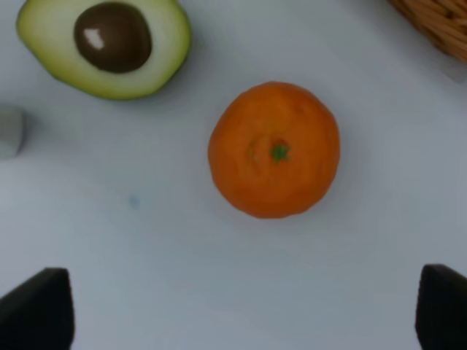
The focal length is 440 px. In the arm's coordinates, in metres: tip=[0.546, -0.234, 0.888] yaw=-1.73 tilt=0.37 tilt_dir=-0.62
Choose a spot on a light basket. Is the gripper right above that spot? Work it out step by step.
Light basket: at (438, 25)
Spot straight below the gripper: (197, 211)
Gap right in the image ≈ 0.122 m
Gap up in the image ≈ 0.103 m
Image right, in the arm's axes = (cos(yaw), sin(yaw)) = (cos(-1.73), sin(-1.73)) = (-0.159, -0.987)
Image up, in the arm's axes = (-sin(yaw), cos(yaw)) = (0.987, -0.159)
Move = gap right · image right + gap up · image up = 0.122 · (-0.159, -0.987) + 0.103 · (0.987, -0.159) = (0.082, -0.137) m
Target = tip + move = (0.546, -0.234) + (0.082, -0.137) = (0.628, -0.371) m
Distance to move = √(0.082² + (-0.137)²) = 0.160 m
Lined up (within 0.02 m)? 0.160 ≥ 0.02, so no
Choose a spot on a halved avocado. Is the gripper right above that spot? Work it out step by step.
Halved avocado: at (106, 44)
Spot straight below the gripper: (197, 211)
Gap right in the image ≈ -0.047 m
Gap up in the image ≈ 0.091 m
Image right, in the arm's axes = (cos(yaw), sin(yaw)) = (cos(-1.73), sin(-1.73)) = (-0.159, -0.987)
Image up, in the arm's axes = (-sin(yaw), cos(yaw)) = (0.987, -0.159)
Move = gap right · image right + gap up · image up = -0.047 · (-0.159, -0.987) + 0.091 · (0.987, -0.159) = (0.097, 0.032) m
Target = tip + move = (0.546, -0.234) + (0.097, 0.032) = (0.643, -0.202) m
Distance to move = √(0.097² + 0.032²) = 0.102 m
Lined up (within 0.02 m)? 0.102 ≥ 0.02, so no
